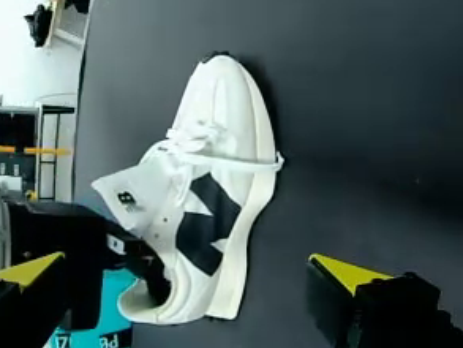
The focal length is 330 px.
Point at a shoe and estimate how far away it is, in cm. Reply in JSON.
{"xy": [193, 198], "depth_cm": 29.0}
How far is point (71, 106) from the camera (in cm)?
313.0
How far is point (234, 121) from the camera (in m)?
0.280
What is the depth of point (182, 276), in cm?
28.9
